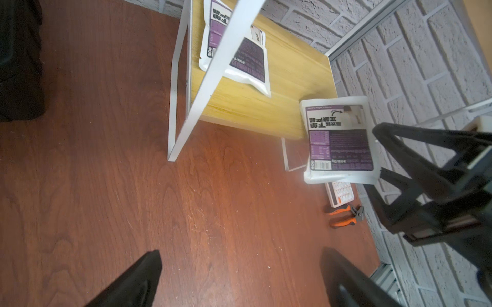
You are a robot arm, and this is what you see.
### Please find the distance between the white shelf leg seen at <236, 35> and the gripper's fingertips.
11.3 centimeters

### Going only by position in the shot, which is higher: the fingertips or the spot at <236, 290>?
the fingertips

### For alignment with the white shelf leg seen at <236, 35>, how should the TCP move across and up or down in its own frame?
left 0.3 centimeters; up 10.1 centimeters

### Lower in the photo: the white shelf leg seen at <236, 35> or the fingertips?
the fingertips

